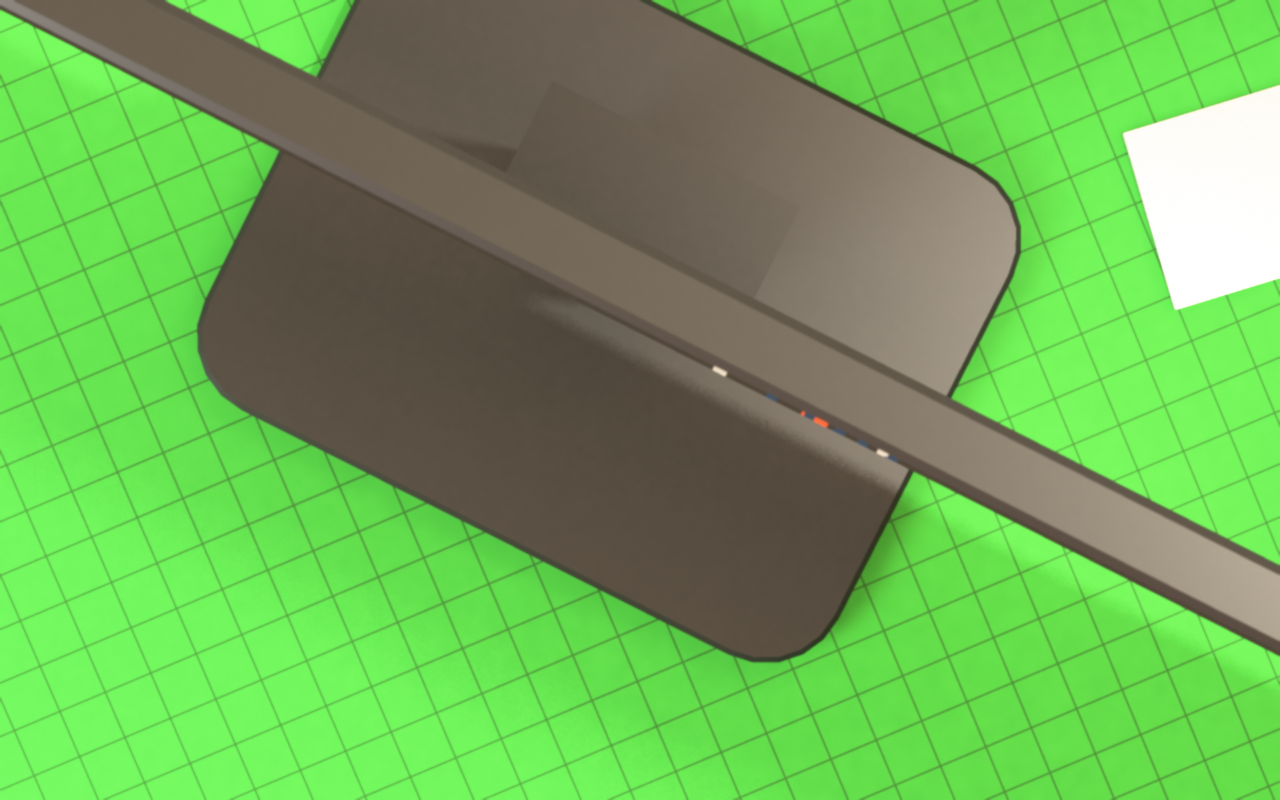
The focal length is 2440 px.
From where the camera sits, does point (x=489, y=514) lie nearer than point (x=544, y=238)? Answer: nope
What's the camera's distance to point (x=479, y=56)? I need it in millimeters. Answer: Roughly 749 mm from the viewpoint.
Say the depth of point (x=351, y=608). I need it in millimeters. Answer: Around 765 mm.
